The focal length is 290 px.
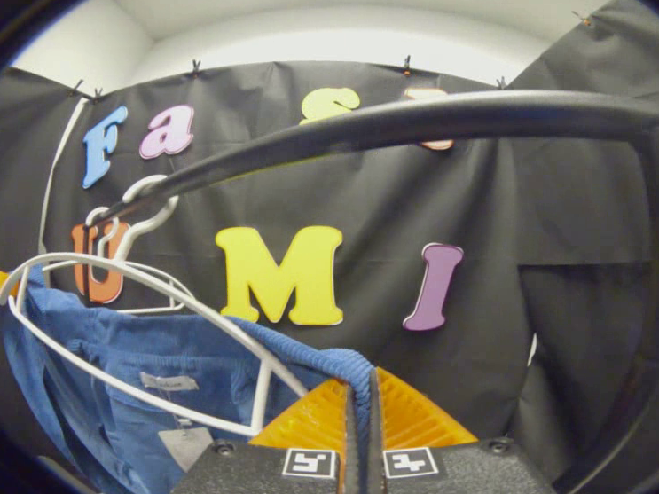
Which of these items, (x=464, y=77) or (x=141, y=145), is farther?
(x=464, y=77)

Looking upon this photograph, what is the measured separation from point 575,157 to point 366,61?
799 mm

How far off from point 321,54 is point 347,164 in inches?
22.74

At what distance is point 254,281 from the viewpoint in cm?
70.7

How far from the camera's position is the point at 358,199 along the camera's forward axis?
751 millimetres

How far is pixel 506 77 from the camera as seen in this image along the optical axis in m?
0.862

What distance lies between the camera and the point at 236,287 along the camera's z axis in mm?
703

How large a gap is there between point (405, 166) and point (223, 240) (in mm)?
559

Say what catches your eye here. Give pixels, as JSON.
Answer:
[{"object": "white hanger", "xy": [145, 395]}]

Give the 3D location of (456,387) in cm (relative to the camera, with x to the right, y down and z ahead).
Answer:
(37.6, 48.5, 70.1)

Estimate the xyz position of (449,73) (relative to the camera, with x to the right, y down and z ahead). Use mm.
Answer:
(442, -789, 847)

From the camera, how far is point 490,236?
76.8 centimetres

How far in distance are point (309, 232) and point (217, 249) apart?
0.251m

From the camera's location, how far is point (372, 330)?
0.710 m

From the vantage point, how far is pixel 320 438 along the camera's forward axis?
0.241 feet

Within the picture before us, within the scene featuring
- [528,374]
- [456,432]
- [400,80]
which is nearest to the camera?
[456,432]

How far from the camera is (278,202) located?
2.423 ft

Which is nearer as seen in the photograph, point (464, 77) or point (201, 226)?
point (201, 226)
